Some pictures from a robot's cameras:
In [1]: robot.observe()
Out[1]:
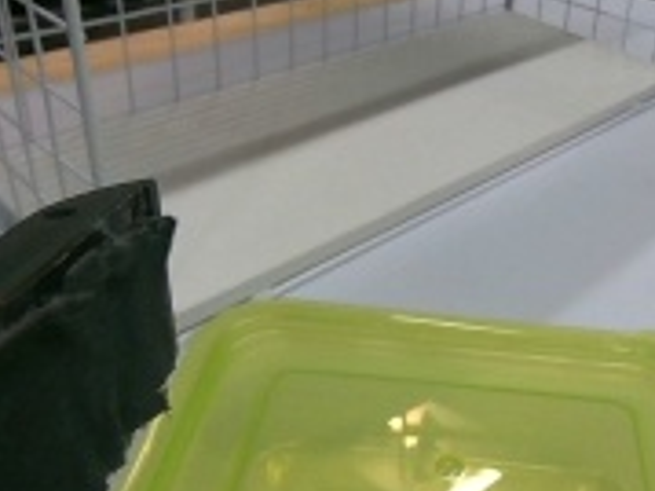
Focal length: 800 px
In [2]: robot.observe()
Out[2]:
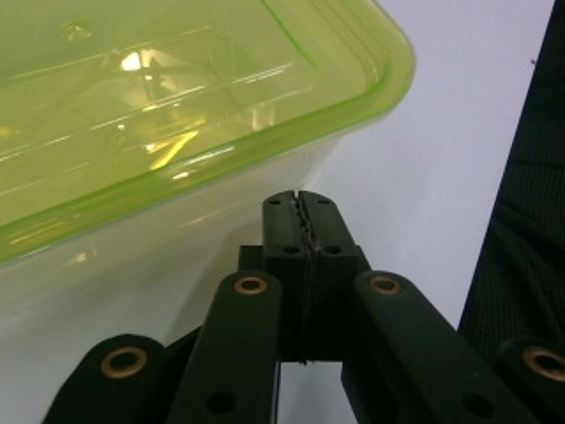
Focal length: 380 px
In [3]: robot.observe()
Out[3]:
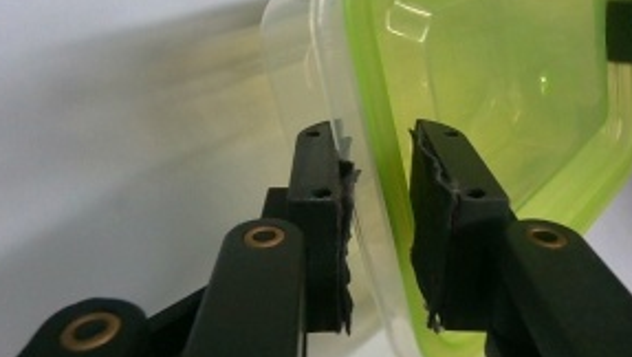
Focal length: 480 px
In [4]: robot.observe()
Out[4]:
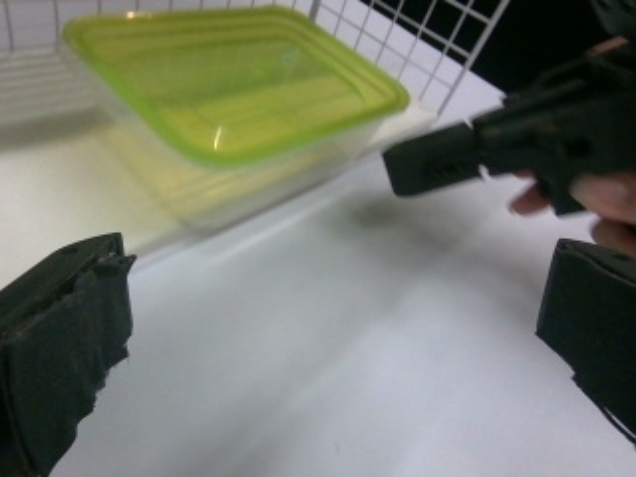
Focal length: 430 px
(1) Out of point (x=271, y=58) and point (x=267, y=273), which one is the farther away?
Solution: point (x=271, y=58)
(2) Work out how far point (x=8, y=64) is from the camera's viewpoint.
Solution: 224 mm
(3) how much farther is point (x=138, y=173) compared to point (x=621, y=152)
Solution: 39 mm
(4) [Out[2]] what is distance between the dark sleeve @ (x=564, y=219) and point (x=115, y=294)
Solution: 218 mm
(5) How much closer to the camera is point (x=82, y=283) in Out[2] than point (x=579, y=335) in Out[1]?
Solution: 140 mm
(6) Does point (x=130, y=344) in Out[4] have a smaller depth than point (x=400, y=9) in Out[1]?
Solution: yes
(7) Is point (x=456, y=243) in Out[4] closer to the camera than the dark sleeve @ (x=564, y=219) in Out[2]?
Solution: no
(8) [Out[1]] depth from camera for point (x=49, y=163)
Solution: 395 mm
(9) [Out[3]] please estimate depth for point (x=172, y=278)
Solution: 131 mm
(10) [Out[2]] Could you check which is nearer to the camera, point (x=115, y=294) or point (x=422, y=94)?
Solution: point (x=115, y=294)
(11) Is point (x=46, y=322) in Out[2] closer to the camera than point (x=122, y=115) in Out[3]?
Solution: yes
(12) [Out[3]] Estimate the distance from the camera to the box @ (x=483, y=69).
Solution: 167 mm
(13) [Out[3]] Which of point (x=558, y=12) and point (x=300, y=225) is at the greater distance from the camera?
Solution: point (x=558, y=12)
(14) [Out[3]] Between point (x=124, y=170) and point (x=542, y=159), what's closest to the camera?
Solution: point (x=124, y=170)
